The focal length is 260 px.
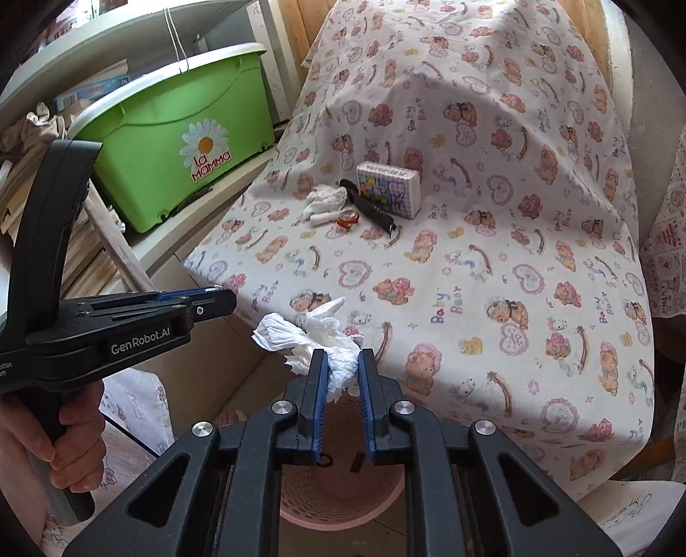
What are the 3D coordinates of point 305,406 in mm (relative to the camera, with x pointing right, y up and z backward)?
(-12, -37, -77)

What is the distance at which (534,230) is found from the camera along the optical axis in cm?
23.4

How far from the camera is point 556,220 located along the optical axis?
0.760 feet

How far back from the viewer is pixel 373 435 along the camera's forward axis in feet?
0.22

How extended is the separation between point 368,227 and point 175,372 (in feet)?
1.58

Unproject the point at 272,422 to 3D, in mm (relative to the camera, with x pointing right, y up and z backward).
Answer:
(-20, -39, -67)

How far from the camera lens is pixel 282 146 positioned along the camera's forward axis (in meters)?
0.43

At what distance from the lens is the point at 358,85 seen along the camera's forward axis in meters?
0.28

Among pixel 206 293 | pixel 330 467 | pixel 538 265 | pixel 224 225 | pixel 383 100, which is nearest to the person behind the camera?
pixel 206 293

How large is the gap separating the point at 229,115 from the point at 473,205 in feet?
1.59

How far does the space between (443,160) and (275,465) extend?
31.1 cm

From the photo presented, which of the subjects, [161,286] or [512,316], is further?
[161,286]

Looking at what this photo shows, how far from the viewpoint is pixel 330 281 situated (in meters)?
0.24

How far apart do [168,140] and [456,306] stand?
50.5 centimetres

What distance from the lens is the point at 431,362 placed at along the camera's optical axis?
0.17 metres

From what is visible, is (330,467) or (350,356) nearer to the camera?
(350,356)

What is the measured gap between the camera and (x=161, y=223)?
41.1 centimetres
